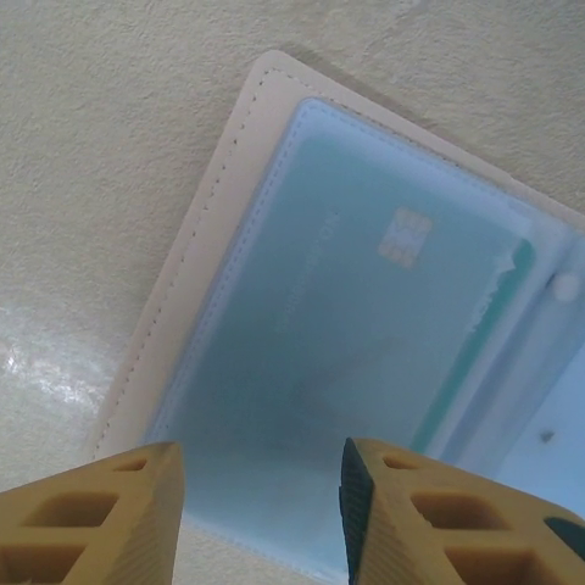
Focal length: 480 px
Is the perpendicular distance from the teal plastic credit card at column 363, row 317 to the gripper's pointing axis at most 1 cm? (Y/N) N.
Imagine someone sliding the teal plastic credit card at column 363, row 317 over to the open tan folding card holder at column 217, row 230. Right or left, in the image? Left.
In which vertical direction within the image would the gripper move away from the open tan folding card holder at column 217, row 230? Down.
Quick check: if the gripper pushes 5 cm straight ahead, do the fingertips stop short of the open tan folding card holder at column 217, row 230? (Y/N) N.
